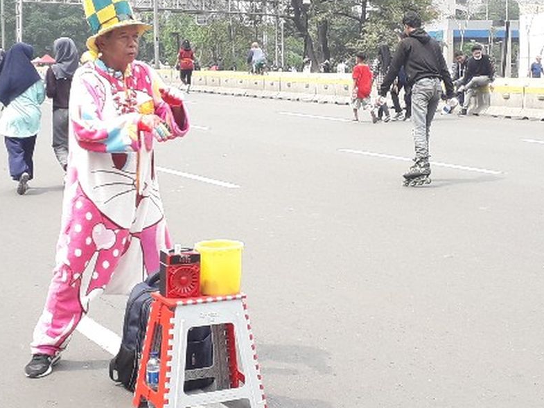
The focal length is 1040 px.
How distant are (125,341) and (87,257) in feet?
1.33

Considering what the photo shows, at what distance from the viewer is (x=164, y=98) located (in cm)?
460

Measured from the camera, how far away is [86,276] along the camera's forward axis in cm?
458

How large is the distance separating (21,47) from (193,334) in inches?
295

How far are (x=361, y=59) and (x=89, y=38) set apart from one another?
1754 centimetres

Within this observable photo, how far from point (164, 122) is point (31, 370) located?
1.31 m

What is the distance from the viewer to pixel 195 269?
4.17 m

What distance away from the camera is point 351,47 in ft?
188

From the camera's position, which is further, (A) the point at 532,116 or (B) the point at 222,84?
(B) the point at 222,84

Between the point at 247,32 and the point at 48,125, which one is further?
the point at 247,32

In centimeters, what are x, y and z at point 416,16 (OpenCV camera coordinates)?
(159, -207, 1147)

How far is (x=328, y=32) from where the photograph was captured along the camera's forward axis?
202ft

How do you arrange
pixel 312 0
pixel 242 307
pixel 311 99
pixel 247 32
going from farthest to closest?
pixel 247 32 > pixel 312 0 > pixel 311 99 > pixel 242 307

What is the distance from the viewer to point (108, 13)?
441 centimetres

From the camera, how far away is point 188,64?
3460cm

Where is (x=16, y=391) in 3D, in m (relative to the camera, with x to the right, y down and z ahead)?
(-1.14, 0.83, 4.59)

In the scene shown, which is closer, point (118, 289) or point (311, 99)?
point (118, 289)

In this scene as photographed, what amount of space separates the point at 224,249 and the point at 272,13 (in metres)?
57.3

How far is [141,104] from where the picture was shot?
174 inches

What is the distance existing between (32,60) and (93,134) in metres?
7.55

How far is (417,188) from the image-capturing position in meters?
10.9

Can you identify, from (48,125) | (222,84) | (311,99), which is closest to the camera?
(48,125)

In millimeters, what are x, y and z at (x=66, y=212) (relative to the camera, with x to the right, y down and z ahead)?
(-916, 38, 4576)
